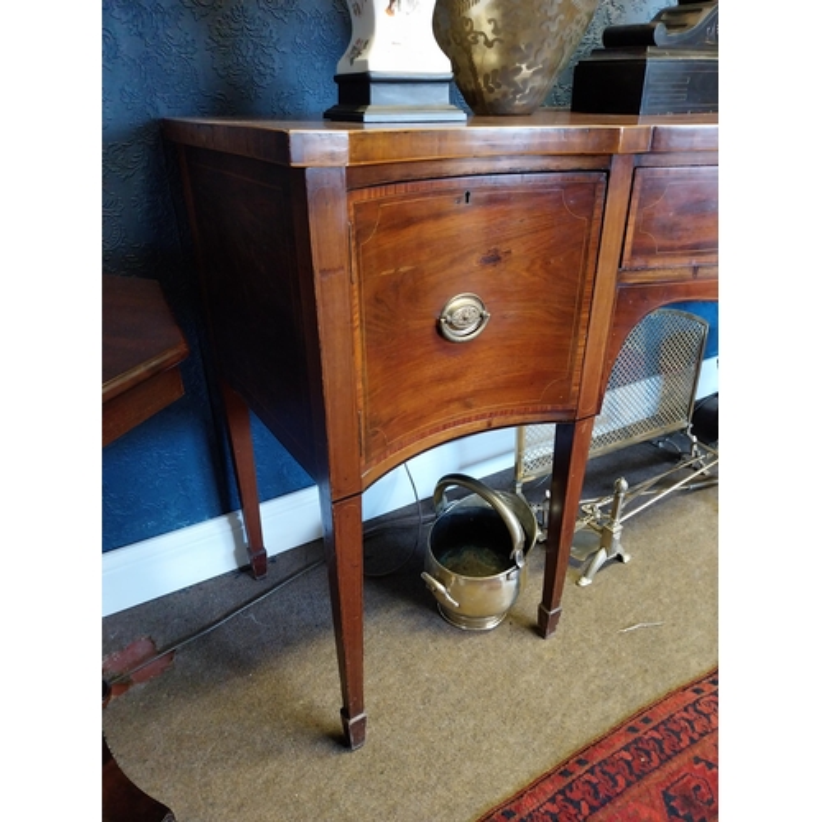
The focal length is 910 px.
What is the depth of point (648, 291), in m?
1.829
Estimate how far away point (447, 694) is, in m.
2.151
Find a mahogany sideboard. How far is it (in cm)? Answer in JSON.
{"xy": [434, 293], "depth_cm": 160.1}
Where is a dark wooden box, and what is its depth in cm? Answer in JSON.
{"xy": [646, 81], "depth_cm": 185.2}
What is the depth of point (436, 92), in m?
1.601
